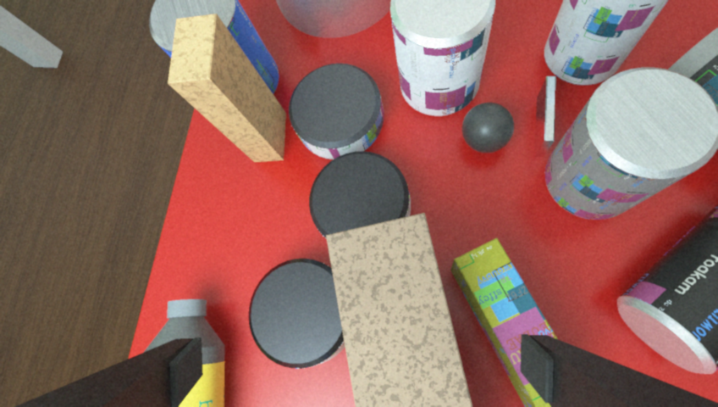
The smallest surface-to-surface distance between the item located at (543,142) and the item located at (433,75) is 2.0 in.
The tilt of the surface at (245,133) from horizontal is 90 degrees.
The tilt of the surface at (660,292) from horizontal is 47 degrees.
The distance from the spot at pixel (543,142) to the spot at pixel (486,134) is 1.8 in.
